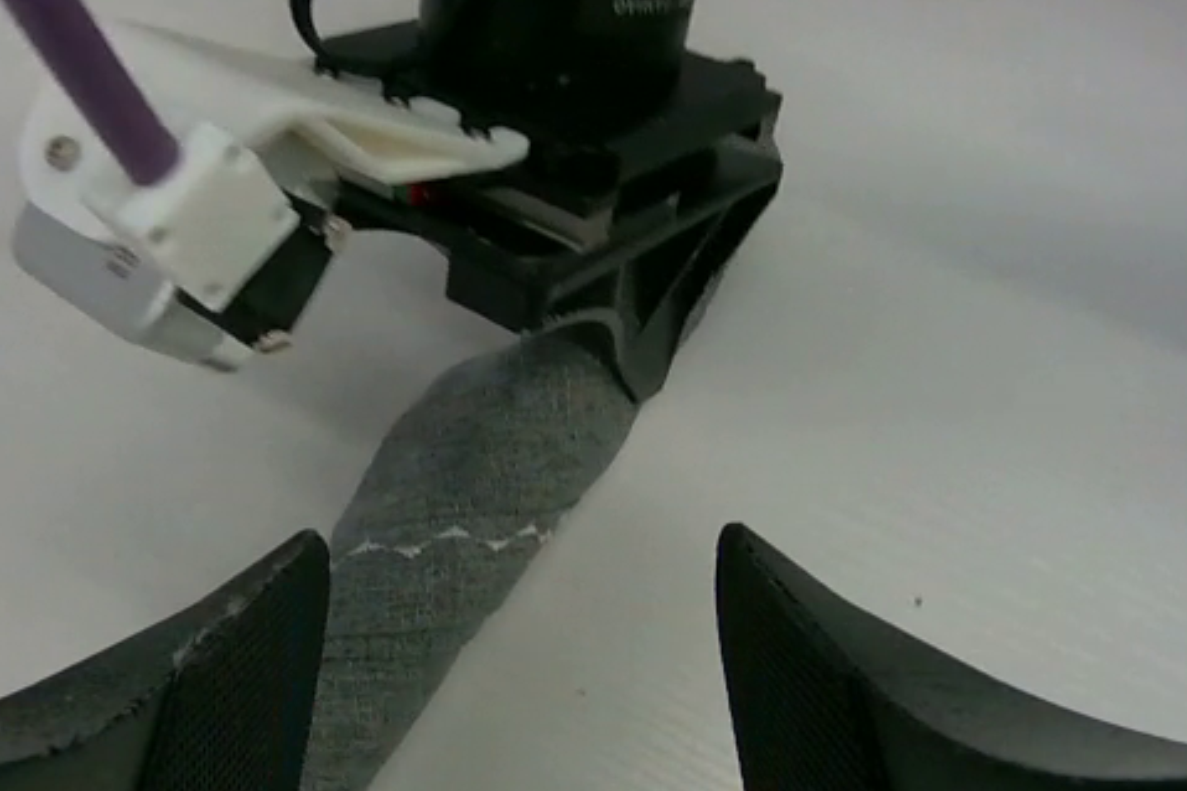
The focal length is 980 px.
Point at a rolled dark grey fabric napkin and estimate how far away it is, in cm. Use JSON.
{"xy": [462, 512], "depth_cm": 25.0}
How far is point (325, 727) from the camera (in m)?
0.23
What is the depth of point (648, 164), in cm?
18.6
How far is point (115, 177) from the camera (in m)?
0.14
